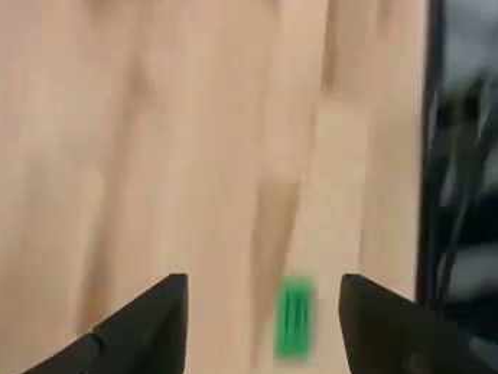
Q: Is the eraser @ (295,318) within a radius of 20 inches around the gripper fingertips?
A: Yes.
